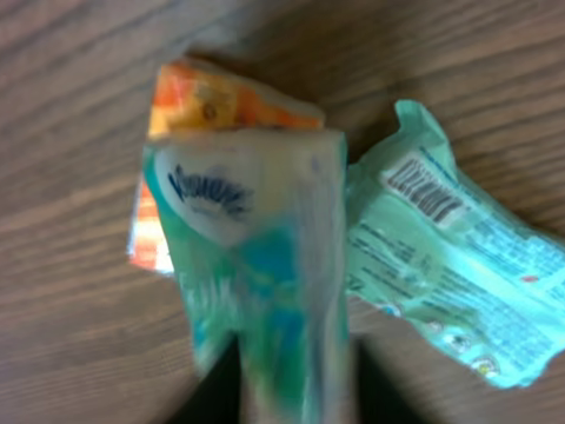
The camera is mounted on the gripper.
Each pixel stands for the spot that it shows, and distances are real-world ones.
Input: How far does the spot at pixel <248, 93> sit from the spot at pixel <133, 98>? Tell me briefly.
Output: About 4.8 cm apart.
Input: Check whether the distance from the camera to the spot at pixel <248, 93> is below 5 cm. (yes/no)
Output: No
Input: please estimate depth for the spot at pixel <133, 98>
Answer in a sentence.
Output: The spot at pixel <133, 98> sits about 13.8 cm away.
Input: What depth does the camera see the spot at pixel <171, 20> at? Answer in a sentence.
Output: That's 12.5 cm.
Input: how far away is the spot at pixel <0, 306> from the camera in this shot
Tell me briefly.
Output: Approximately 19.2 cm.
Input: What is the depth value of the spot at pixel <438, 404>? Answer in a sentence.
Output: I'd say 22.3 cm.
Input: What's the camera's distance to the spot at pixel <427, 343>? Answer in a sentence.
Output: That's 19.7 cm.
